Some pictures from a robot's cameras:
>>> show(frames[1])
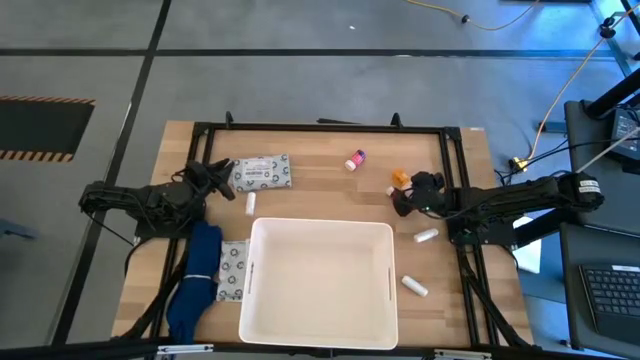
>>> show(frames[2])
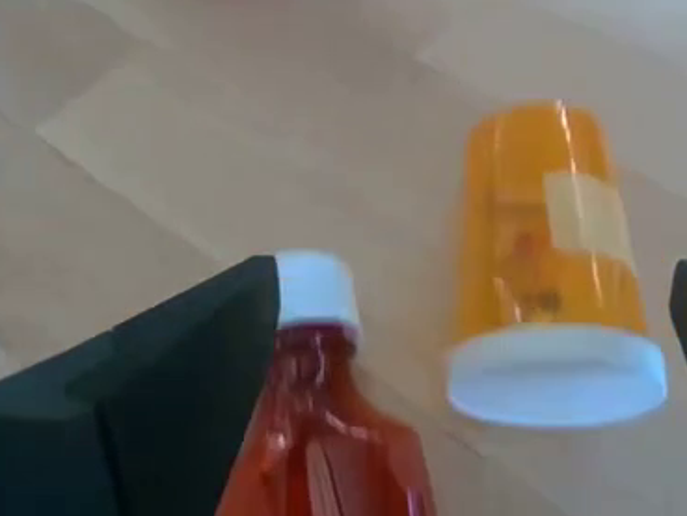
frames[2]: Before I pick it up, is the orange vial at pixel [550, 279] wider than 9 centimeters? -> no
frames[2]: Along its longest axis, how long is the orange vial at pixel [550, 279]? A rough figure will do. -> approx. 8 centimeters
